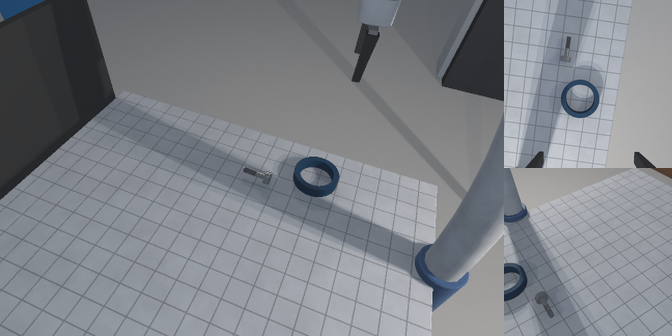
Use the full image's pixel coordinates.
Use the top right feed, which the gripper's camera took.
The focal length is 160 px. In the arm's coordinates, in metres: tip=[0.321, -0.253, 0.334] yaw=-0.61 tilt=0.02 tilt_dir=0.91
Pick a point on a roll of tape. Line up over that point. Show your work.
Roll of tape: at (580, 113)
Going straight down, the gripper lands at: (582, 103)
Offset right in the picture ≈ -0.005 m
Offset up in the picture ≈ -0.022 m
Picture right, in the arm's axes = (cos(yaw), sin(yaw)) = (cos(-0.61), sin(-0.61)) = (0.820, -0.573)
Picture up, in the arm's axes = (-sin(yaw), cos(yaw)) = (0.573, 0.820)
Move = offset right × picture right + offset up × picture up = -0.005 × (0.820, -0.573) + (-0.022) × (0.573, 0.820) = (-0.017, -0.015) m
Target = tip + move = (0.321, -0.253) + (-0.017, -0.015) = (0.304, -0.268) m
Distance to move = √((-0.017)² + (-0.015)²) = 0.023 m
Lined up already (within 0.02 m)? 0.023 ≥ 0.02, so no
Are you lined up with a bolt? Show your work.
Bolt: at (566, 51)
Going straight down, the gripper lands at: (582, 103)
Offset right in the picture ≈ -0.040 m
Offset up in the picture ≈ 0.138 m
Picture right, in the arm's axes = (cos(yaw), sin(yaw)) = (cos(-0.61), sin(-0.61)) = (0.820, -0.573)
Picture up, in the arm's axes = (-sin(yaw), cos(yaw)) = (0.573, 0.820)
Move = offset right × picture right + offset up × picture up = -0.040 × (0.820, -0.573) + 0.138 × (0.573, 0.820) = (0.046, 0.136) m
Target = tip + move = (0.321, -0.253) + (0.046, 0.136) = (0.367, -0.117) m
Distance to move = √(0.046² + 0.136²) = 0.144 m
Lined up (within 0.02 m)? 0.144 ≥ 0.02, so no
